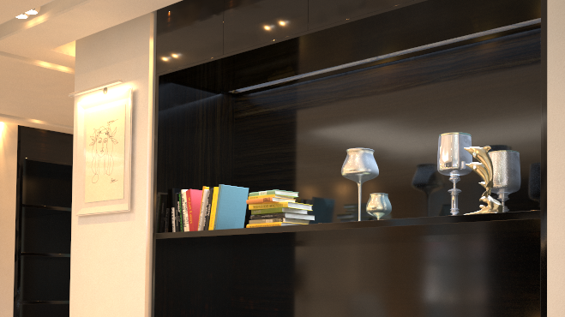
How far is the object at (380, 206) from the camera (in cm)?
365.6
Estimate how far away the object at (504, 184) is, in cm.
334.7
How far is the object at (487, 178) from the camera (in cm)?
313.0
